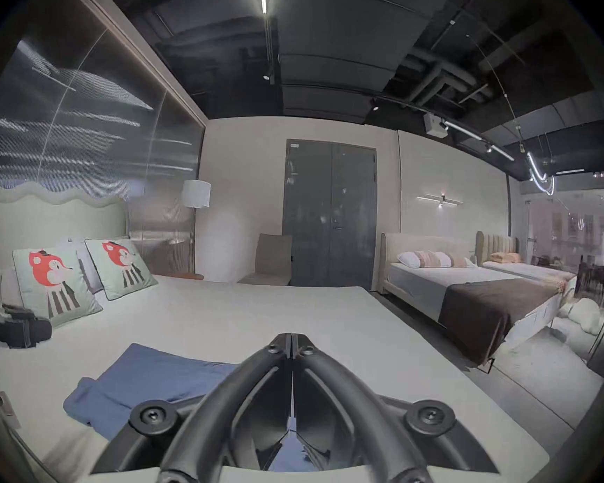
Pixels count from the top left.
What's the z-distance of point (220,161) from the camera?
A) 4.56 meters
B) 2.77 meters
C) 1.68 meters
B

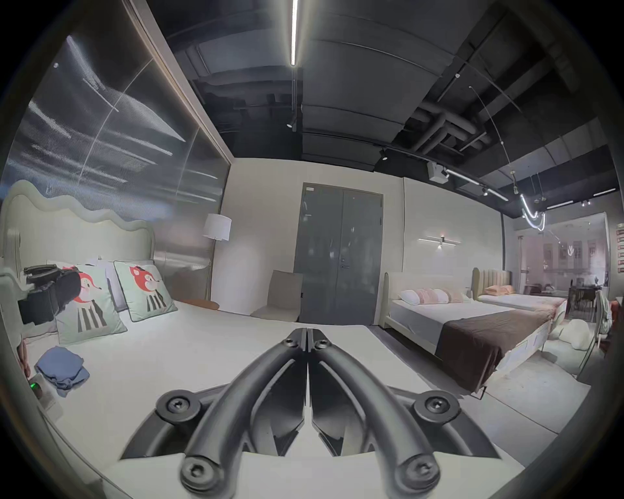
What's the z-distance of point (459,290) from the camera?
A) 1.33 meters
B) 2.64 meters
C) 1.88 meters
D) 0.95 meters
B

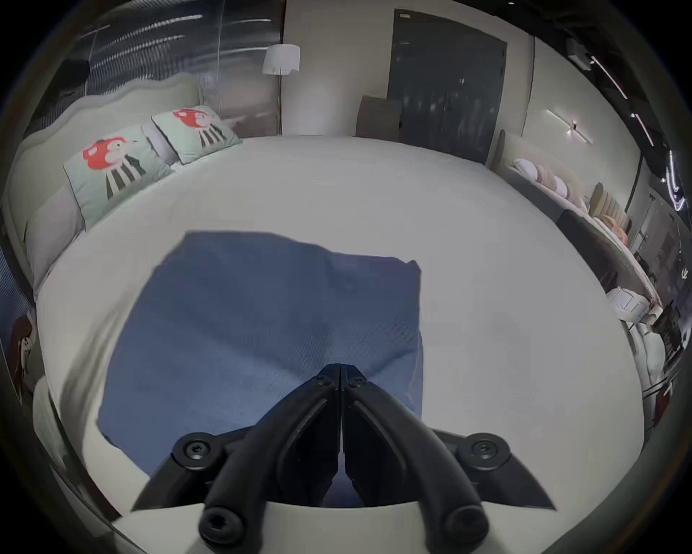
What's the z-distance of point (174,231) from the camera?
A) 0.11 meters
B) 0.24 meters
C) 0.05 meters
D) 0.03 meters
B

